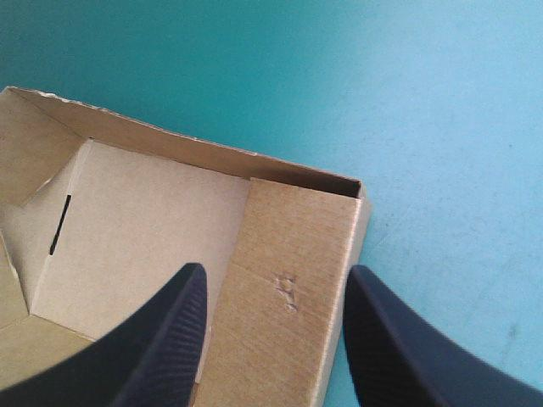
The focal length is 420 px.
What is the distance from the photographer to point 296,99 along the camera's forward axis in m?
0.398

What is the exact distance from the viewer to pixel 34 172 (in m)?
0.402

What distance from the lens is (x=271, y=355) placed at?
26.4 cm

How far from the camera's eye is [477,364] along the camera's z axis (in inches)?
2.89

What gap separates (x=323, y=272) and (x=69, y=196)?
0.963 ft

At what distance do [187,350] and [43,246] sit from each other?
37.7 cm

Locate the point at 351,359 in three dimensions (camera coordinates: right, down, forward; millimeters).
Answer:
(21, 46, 111)

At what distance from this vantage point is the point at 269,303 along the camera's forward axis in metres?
0.274

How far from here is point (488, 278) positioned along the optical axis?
32.9 centimetres

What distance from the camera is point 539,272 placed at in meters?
0.323

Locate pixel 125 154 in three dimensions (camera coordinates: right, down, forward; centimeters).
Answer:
(-14.5, -2.9, 42.2)

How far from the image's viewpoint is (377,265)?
34.9 centimetres

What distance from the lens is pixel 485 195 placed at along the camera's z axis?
0.343 meters

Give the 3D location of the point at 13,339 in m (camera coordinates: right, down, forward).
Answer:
(-0.222, 0.134, 0.364)

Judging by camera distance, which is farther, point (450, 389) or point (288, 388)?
point (288, 388)

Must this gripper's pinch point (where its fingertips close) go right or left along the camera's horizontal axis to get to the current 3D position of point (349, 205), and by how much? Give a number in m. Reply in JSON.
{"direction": "right", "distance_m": 0.047}

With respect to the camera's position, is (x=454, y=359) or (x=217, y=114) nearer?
(x=454, y=359)

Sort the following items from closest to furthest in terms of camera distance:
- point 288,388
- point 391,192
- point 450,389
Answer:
point 450,389 < point 288,388 < point 391,192

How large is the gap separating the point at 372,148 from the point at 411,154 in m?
0.033

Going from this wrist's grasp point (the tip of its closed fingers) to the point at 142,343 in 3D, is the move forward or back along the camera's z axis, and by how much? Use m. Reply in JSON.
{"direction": "back", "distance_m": 0.045}

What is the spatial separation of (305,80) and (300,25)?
0.060 metres

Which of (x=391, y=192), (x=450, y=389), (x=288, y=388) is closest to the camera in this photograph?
(x=450, y=389)

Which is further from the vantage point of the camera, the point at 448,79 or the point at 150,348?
the point at 448,79

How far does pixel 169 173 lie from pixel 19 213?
148 millimetres

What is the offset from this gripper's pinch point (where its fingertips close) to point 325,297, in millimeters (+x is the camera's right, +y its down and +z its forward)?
(31, 36, 129)

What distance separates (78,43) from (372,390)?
489mm

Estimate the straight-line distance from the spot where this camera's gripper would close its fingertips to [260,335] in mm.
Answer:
165
